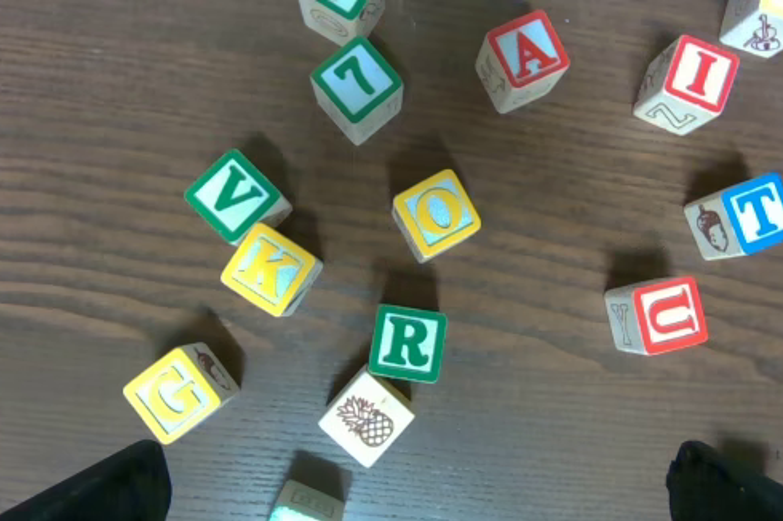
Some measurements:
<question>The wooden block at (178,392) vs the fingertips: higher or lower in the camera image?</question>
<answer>Higher.</answer>
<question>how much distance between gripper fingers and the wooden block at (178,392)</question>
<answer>15.4 cm.</answer>
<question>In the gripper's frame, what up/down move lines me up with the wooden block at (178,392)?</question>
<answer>Down: 6.1 cm.</answer>
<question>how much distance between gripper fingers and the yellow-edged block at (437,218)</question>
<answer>14.4 cm.</answer>
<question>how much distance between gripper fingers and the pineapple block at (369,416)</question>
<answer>12.6 cm.</answer>
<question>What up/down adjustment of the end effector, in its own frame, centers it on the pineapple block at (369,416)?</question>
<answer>Down: 7.2 cm.</answer>
